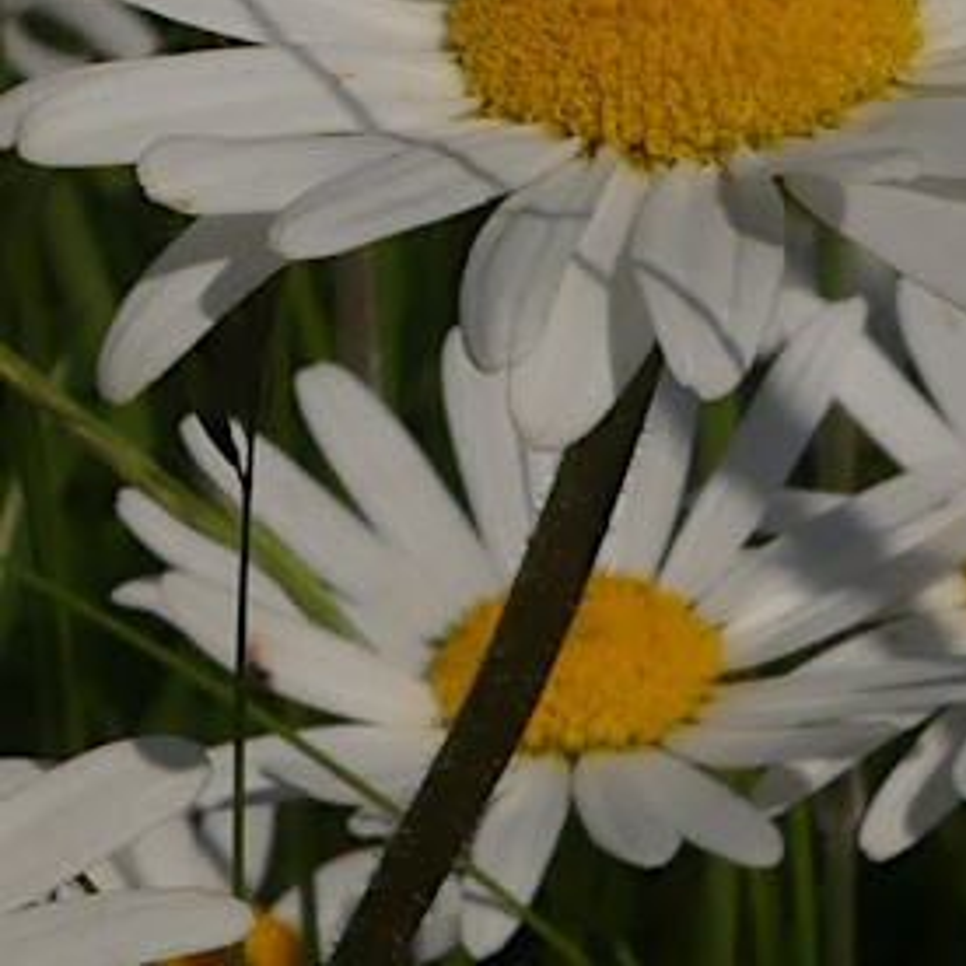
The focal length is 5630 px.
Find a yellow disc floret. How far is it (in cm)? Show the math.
Pixel: (684, 12)
Edge pixels: (449, 22), (915, 1)
Span in the image = sqrt((915 - 449)^2 + (22 - 1)^2) = 466 px
True span ≈ 1.7 cm
Distance from the camera = focal length * true span / span in the image = 5630 * 1.7 / 466 = 20.5 cm
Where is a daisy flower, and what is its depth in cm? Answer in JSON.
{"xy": [624, 631], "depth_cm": 23.7}
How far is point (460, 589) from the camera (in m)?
0.249
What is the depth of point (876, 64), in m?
0.209
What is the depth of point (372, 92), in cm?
20.9
